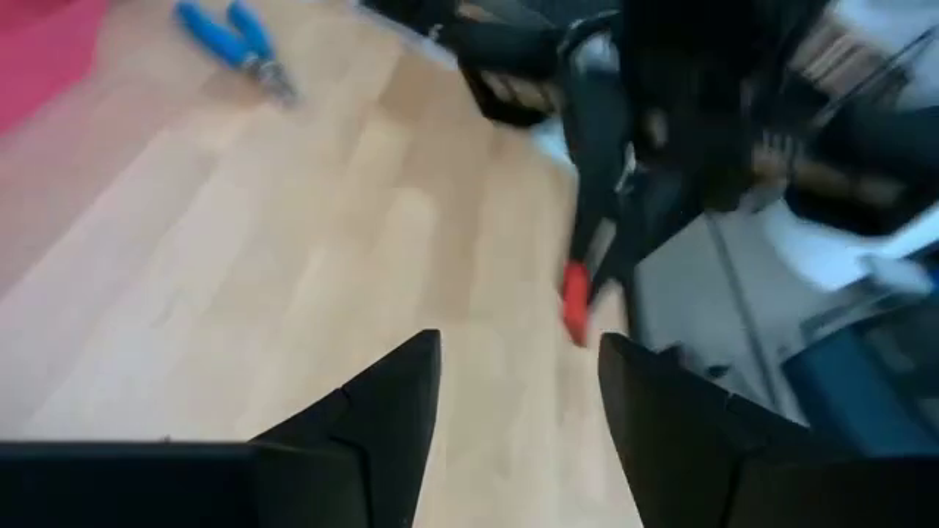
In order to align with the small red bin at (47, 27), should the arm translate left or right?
left
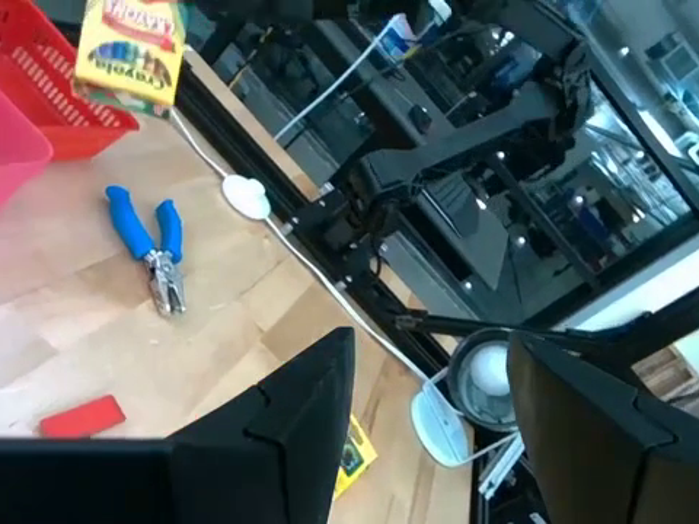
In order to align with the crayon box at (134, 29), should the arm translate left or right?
left
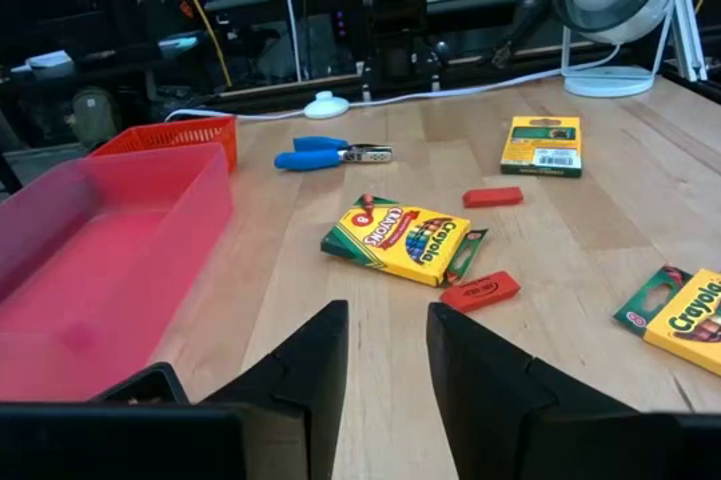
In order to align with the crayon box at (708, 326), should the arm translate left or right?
right
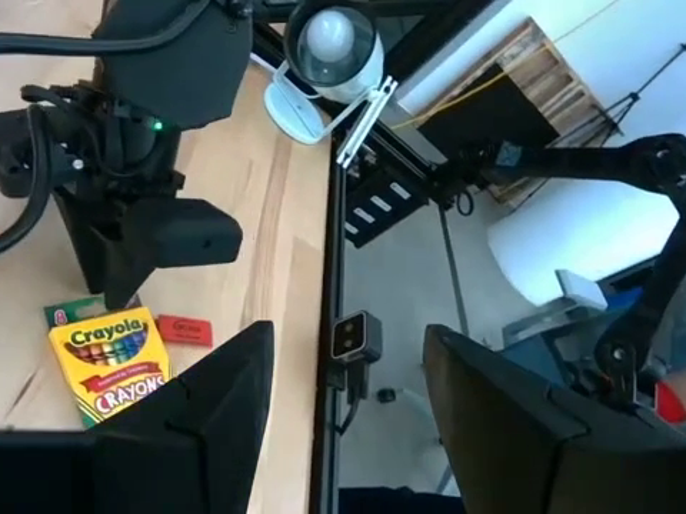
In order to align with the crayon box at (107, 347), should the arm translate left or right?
left
